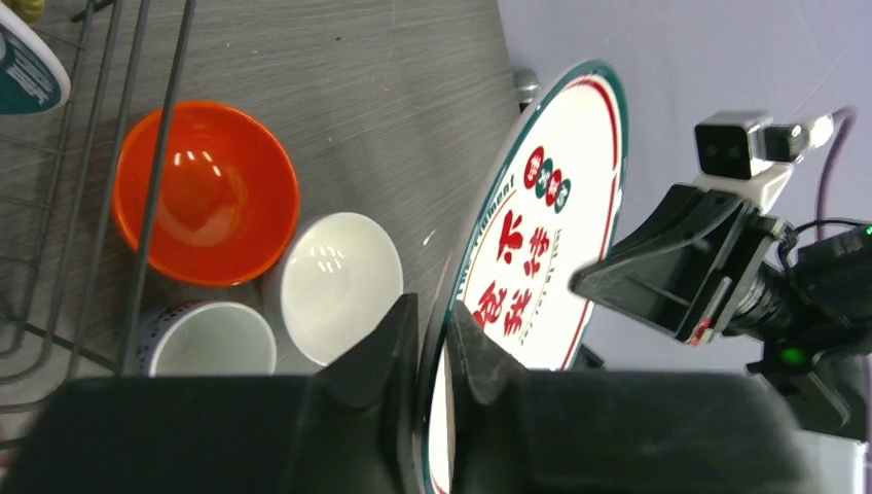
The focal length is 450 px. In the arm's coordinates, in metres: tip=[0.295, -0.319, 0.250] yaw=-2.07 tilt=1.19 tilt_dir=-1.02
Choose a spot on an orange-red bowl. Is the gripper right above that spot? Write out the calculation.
Orange-red bowl: at (228, 203)
Where the gripper would land: (159, 289)
Offset right in the image ~ 0.031 m
Offset up in the image ~ 0.058 m
Image right, in the arm's axes = (cos(yaw), sin(yaw)) = (cos(-2.07), sin(-2.07)) = (-0.479, -0.878)
Image up, in the arm's axes = (-sin(yaw), cos(yaw)) = (0.878, -0.479)
Move = offset right * image right + offset up * image up = 0.031 * (-0.479, -0.878) + 0.058 * (0.878, -0.479) = (0.036, -0.055) m
Target = tip + move = (0.295, -0.319) + (0.036, -0.055) = (0.331, -0.374) m
Length of the move = sqrt(0.036**2 + (-0.055)**2) = 0.066 m
Lined up (within 0.02 m)? 0.066 >= 0.02, so no
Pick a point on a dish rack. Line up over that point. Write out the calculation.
Dish rack: at (40, 208)
Where the gripper would land: (159, 289)
Offset right in the image ~ -0.062 m
Offset up in the image ~ 0.046 m
Image right, in the arm's axes = (cos(yaw), sin(yaw)) = (cos(-2.07), sin(-2.07)) = (-0.479, -0.878)
Image up, in the arm's axes = (-sin(yaw), cos(yaw)) = (0.878, -0.479)
Move = offset right * image right + offset up * image up = -0.062 * (-0.479, -0.878) + 0.046 * (0.878, -0.479) = (0.070, 0.032) m
Target = tip + move = (0.295, -0.319) + (0.070, 0.032) = (0.365, -0.287) m
Length of the move = sqrt(0.070**2 + 0.032**2) = 0.077 m
Lined up before moving (within 0.02 m)? 0.077 >= 0.02, so no
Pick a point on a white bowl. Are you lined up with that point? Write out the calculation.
White bowl: at (334, 280)
Where the gripper would land: (159, 289)
Offset right in the image ~ 0.114 m
Offset up in the image ~ 0.005 m
Image right, in the arm's axes = (cos(yaw), sin(yaw)) = (cos(-2.07), sin(-2.07)) = (-0.479, -0.878)
Image up, in the arm's axes = (-sin(yaw), cos(yaw)) = (0.878, -0.479)
Move = offset right * image right + offset up * image up = 0.114 * (-0.479, -0.878) + 0.005 * (0.878, -0.479) = (-0.050, -0.102) m
Target = tip + move = (0.295, -0.319) + (-0.050, -0.102) = (0.245, -0.421) m
Length of the move = sqrt((-0.050)**2 + (-0.102)**2) = 0.114 m
Lined up (within 0.02 m)? 0.114 >= 0.02, so no
